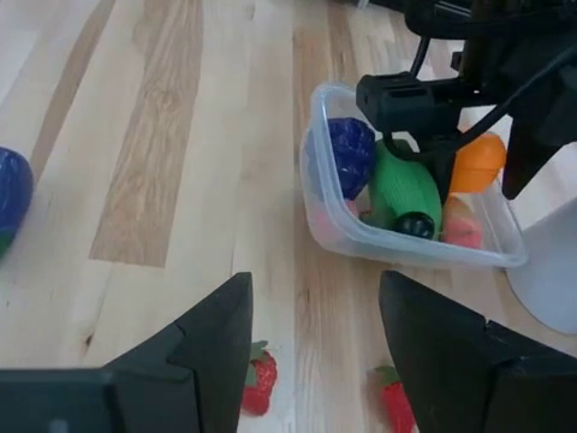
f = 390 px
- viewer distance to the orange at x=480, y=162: 0.281 m
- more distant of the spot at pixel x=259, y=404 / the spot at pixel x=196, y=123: the spot at pixel x=196, y=123
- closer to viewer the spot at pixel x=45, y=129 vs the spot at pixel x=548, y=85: the spot at pixel x=548, y=85
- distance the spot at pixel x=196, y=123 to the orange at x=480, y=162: 0.220 m
